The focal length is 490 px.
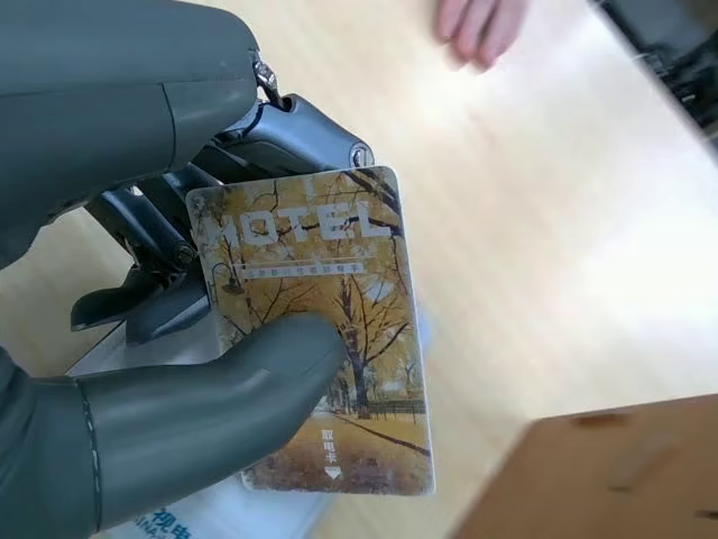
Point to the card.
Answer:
(367, 326)

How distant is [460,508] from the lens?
0.216m

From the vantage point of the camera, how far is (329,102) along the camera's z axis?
0.271 metres

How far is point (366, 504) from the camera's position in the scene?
0.196m

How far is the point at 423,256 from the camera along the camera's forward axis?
264mm

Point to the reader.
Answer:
(175, 520)
